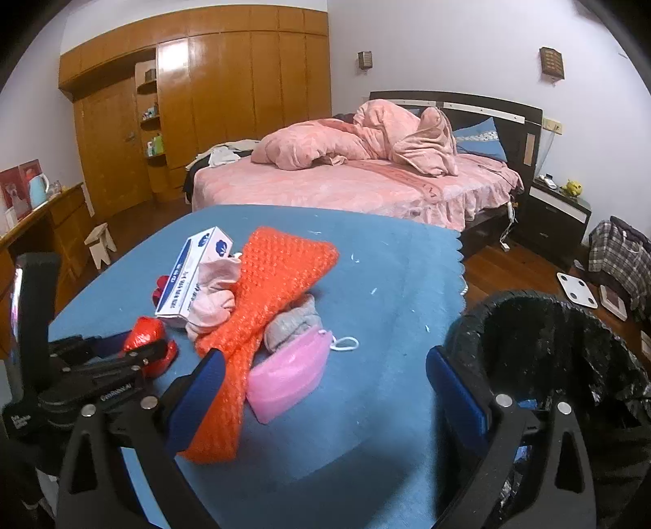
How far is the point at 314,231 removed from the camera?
0.41 metres

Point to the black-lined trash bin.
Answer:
[549, 326]

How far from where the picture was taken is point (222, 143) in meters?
2.57

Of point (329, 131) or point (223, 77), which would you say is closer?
point (329, 131)

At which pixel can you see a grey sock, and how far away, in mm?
(293, 322), 192 mm

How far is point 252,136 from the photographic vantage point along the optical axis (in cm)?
274.9

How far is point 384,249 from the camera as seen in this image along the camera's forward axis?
1.166 ft

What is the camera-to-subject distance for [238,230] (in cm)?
43.0

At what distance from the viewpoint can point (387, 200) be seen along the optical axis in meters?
0.74

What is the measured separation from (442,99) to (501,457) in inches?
102.27

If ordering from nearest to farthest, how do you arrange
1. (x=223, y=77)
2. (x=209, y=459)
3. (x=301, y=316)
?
(x=209, y=459) < (x=301, y=316) < (x=223, y=77)

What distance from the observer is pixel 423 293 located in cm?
27.3

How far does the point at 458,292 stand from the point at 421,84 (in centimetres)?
262.1

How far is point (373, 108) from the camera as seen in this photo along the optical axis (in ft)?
3.74

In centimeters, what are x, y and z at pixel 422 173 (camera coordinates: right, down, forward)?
(42.7, -46.2, 97.9)

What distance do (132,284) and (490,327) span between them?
0.49 meters

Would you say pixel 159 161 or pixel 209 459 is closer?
pixel 209 459

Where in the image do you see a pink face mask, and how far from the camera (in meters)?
(289, 374), 0.168 meters

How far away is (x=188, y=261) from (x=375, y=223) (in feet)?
1.04

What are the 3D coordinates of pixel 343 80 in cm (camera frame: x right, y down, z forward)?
(24.8, -271.0, 264.1)
